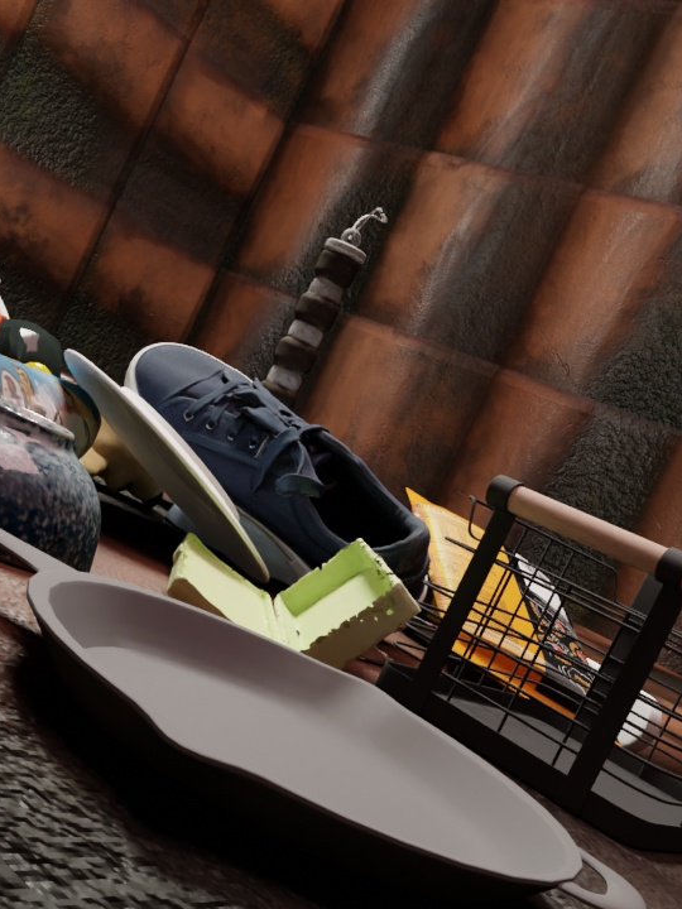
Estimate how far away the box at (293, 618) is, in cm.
61.8
